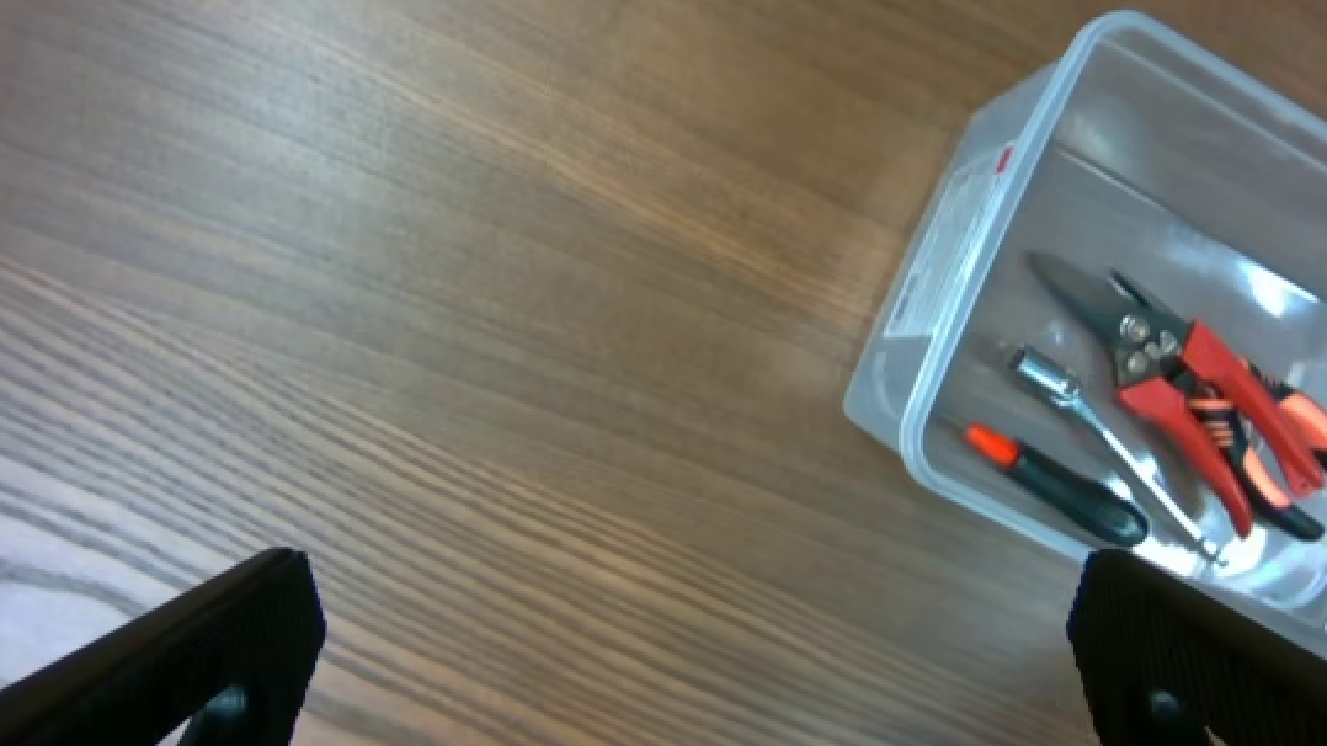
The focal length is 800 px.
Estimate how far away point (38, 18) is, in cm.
31.3
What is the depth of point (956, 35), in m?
0.376
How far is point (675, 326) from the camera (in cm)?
35.3
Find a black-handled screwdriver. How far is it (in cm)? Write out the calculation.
Location: (1077, 496)
Endpoints: (971, 424), (1143, 539)
Size in pixels = √((1143 − 971)² + (539 − 424)²) = 207 px
True size ≈ 9.7 cm
Distance = focal length × true size / size in pixels = 800 × 9.7 / 207 = 37.5 cm
